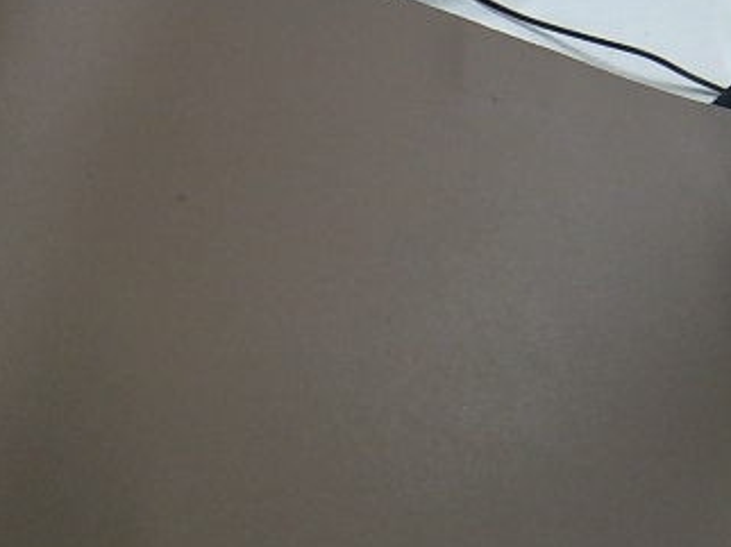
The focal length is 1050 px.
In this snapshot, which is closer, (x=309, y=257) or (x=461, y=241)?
(x=309, y=257)

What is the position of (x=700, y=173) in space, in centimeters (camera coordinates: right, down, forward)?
(12.2, -3.6, 39.0)

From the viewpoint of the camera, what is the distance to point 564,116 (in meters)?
0.382

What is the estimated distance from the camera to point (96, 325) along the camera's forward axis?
28.0 cm

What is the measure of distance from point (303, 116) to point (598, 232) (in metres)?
0.107

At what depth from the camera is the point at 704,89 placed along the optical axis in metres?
0.589

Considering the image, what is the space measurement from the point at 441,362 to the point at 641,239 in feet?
0.317

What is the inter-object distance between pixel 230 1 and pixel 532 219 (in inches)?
4.94

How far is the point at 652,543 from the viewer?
0.999 ft

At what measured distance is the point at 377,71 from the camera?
0.363 meters

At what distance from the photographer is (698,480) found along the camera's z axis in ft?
1.054

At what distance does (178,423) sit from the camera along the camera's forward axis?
274mm

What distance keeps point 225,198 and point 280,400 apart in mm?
66

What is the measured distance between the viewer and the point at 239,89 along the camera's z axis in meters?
0.338

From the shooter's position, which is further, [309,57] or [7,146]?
[309,57]

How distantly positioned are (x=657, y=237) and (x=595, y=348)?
0.056 metres

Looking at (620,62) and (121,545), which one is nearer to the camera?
(121,545)

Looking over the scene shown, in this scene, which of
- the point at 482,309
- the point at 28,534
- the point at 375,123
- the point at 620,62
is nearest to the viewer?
the point at 28,534

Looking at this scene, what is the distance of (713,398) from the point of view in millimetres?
339

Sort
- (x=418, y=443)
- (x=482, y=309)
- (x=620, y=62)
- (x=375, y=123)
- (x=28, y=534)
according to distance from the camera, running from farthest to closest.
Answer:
(x=620, y=62) > (x=375, y=123) > (x=482, y=309) > (x=418, y=443) > (x=28, y=534)

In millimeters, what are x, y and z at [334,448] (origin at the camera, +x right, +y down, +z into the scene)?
(-8, 48, 286)

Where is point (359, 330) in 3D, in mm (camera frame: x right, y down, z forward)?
(-2, 17, 308)

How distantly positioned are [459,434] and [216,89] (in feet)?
0.435
